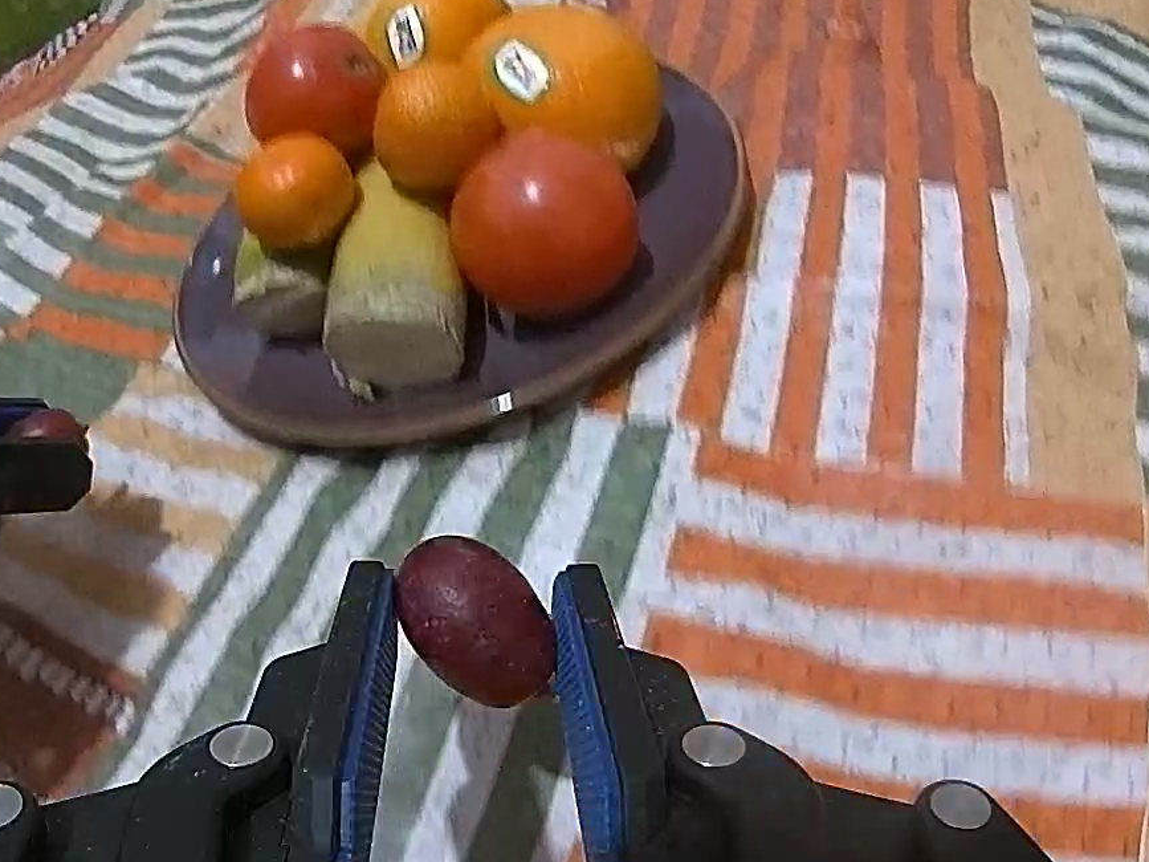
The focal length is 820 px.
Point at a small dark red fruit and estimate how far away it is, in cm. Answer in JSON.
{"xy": [477, 625], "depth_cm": 10.9}
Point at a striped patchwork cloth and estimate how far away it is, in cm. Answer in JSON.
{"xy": [1015, 475], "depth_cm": 16.2}
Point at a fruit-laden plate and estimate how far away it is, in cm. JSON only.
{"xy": [278, 391], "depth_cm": 23.6}
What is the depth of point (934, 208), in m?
0.214
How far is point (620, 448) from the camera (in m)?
0.192
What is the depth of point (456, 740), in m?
0.157
